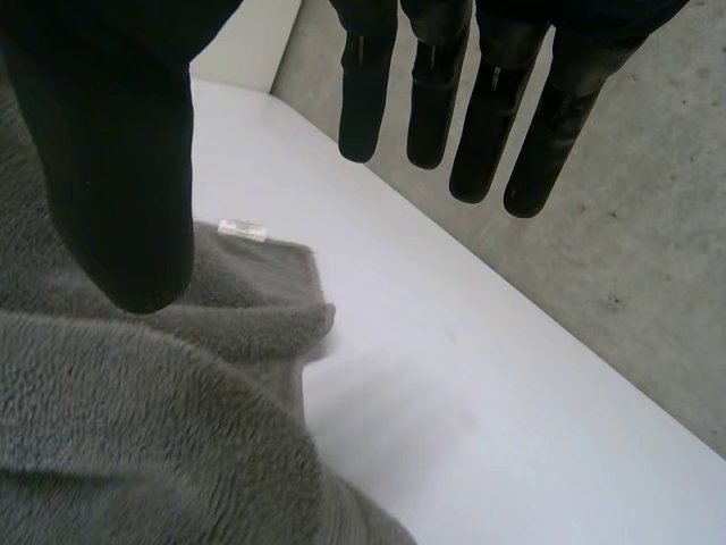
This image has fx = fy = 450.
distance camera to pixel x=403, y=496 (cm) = 29.4
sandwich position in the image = No sandwich in this image.
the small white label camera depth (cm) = 46.5
